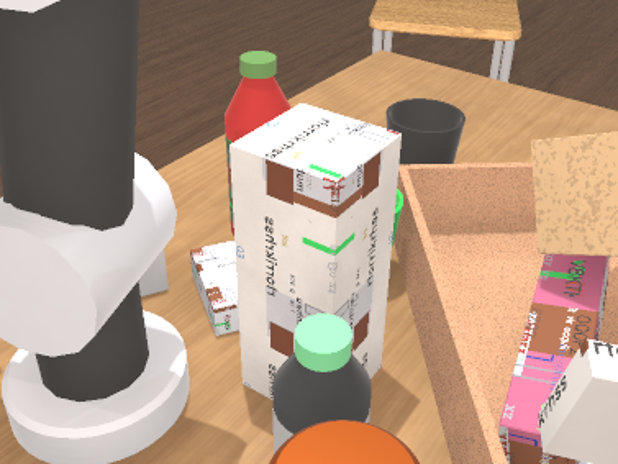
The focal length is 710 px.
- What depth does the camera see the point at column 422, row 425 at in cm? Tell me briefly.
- I'd estimate 48.6 cm.
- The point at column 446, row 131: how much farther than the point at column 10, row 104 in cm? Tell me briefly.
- Close to 28.8 cm.
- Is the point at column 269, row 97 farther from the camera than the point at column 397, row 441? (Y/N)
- Y
